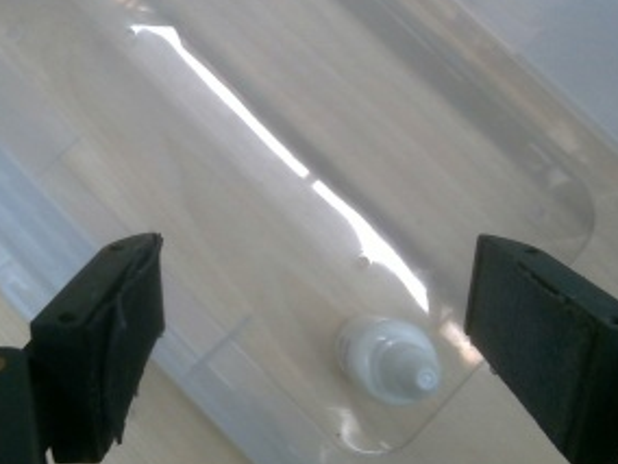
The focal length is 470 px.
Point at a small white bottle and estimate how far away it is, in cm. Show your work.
Location: (386, 351)
Edge pixels: (340, 360), (436, 360)
Size in the image = 436 - 340 = 96 px
Actual size ≈ 4.4 cm
Depth = focal length · actual size / size in the image = 470 · 4.4 / 96 = 21.5 cm
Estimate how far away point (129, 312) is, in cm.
8.2
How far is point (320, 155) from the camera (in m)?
0.229
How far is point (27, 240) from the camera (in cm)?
12.7
